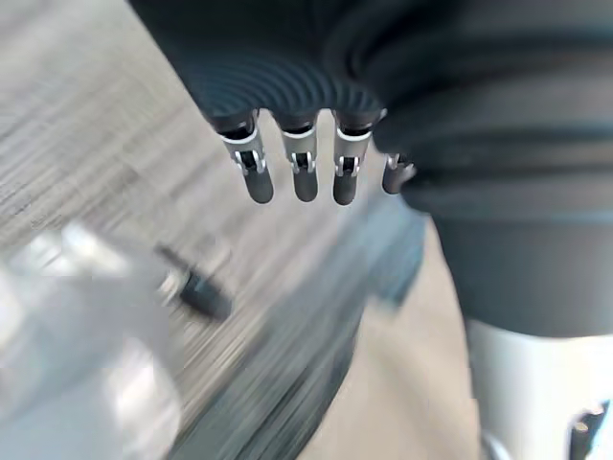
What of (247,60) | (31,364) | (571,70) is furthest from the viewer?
(31,364)

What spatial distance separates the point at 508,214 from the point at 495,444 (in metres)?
0.091

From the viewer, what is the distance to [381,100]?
0.200ft

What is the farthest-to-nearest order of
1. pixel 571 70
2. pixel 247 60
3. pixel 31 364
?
pixel 31 364
pixel 247 60
pixel 571 70

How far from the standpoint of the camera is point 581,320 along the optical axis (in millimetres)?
69

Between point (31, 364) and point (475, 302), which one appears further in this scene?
point (31, 364)

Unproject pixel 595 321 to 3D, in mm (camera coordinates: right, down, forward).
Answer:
(67, 20, 69)

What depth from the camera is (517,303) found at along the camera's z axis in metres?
0.074

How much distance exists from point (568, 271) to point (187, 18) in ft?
0.317

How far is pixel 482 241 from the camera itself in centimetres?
7.0

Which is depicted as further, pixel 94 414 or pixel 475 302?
pixel 94 414

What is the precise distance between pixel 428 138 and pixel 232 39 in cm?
4.5

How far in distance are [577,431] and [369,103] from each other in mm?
164

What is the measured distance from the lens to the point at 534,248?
65mm

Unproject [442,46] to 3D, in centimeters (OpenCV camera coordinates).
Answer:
(2.1, -3.2, 4.8)

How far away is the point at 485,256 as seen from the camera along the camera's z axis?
2.80 inches

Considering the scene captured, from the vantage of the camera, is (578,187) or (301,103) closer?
(578,187)

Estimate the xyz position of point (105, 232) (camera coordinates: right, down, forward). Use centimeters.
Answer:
(-22.5, -0.7, 31.4)

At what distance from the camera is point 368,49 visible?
55 mm

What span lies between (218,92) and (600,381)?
13.4 cm

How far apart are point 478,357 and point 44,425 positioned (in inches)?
10.94

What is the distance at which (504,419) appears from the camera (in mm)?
95

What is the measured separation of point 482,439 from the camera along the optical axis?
0.108 meters
